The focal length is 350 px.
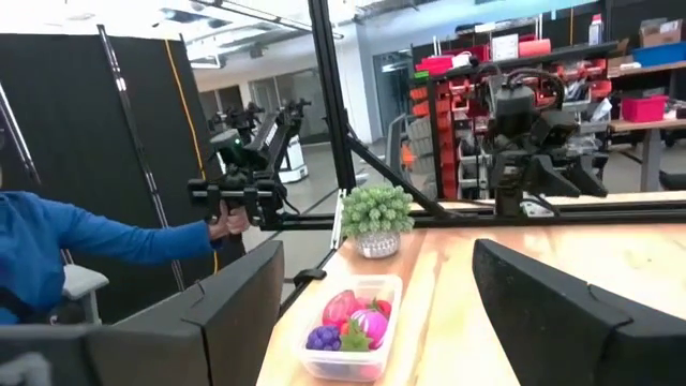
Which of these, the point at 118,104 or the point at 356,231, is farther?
the point at 118,104

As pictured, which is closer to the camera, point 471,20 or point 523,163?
point 523,163

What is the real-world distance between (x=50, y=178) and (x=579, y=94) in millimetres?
2952

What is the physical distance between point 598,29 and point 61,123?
122.06 inches

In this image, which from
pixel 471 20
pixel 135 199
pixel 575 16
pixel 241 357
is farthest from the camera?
pixel 471 20

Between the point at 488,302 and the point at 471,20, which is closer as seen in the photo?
the point at 488,302

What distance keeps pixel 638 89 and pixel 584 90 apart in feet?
9.128

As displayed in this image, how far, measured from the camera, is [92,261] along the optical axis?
6.426 feet

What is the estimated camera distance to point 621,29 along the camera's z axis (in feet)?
12.611

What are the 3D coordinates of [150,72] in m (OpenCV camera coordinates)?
(-1.282, -0.808, 2.271)

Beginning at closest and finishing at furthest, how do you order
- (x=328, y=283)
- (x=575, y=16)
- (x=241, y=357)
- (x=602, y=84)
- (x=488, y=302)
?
(x=241, y=357), (x=488, y=302), (x=328, y=283), (x=602, y=84), (x=575, y=16)

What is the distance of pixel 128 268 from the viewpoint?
213.3cm

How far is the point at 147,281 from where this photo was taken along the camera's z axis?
2.248m

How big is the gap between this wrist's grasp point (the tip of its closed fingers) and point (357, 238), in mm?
576

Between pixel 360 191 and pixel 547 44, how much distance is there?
1.965m

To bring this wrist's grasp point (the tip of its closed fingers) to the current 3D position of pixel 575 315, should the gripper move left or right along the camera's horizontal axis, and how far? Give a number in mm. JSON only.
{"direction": "right", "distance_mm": 33}

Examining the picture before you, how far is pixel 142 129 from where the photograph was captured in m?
2.219

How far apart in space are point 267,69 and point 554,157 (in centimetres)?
515.4

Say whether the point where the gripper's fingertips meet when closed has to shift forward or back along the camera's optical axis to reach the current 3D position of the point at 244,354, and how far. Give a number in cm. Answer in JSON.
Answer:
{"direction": "back", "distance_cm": 3.3}

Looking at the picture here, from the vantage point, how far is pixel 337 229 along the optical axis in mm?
799

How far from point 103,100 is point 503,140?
2.284 meters

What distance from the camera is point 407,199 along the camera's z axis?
686 millimetres

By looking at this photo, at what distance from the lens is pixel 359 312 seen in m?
0.443

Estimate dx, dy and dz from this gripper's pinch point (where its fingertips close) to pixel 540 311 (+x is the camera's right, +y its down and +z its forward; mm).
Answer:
(32, 7, -35)

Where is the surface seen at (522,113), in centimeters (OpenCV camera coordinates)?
(28.8, -13.3, 56.1)

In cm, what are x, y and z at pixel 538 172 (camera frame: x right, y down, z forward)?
(28.7, -3.4, 51.1)

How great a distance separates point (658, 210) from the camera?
0.665 meters
